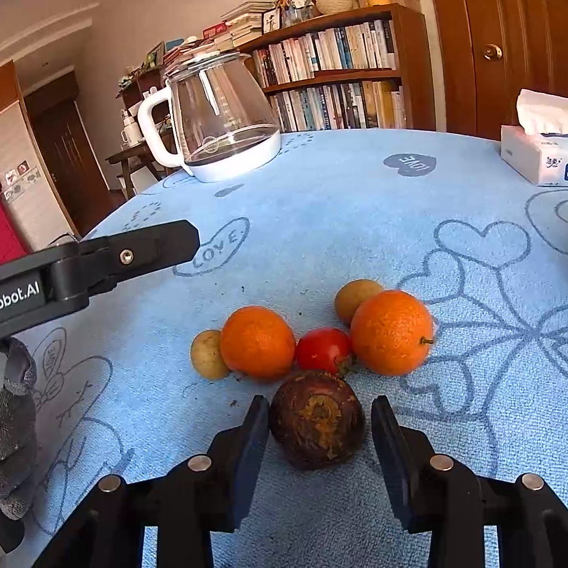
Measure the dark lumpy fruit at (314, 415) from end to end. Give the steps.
Physical size ≈ 3.9 cm
Edges: (290, 377), (343, 461)
Size in pixels = √((343 - 290)² + (461 - 377)²) = 99 px
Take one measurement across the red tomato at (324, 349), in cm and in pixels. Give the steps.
Physical size ≈ 2.6 cm
Edges: (297, 345), (352, 354)
Size in pixels = √((352 - 297)² + (354 - 345)²) = 56 px
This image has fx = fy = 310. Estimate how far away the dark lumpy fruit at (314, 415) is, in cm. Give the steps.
Depth = focal length · physical size / size in pixels = 310 · 3.9 / 99 = 12.2 cm
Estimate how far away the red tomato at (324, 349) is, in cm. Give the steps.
Depth = focal length · physical size / size in pixels = 310 · 2.6 / 56 = 14.4 cm
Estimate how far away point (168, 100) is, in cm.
32.2
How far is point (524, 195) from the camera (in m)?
0.229
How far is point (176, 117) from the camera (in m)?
0.336
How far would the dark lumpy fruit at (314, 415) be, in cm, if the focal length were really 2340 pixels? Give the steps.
Depth = focal length · physical size / size in pixels = 2340 · 3.9 / 99 = 92.2 cm
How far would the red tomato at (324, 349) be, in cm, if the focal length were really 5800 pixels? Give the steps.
Depth = focal length · physical size / size in pixels = 5800 · 2.6 / 56 = 269.3 cm
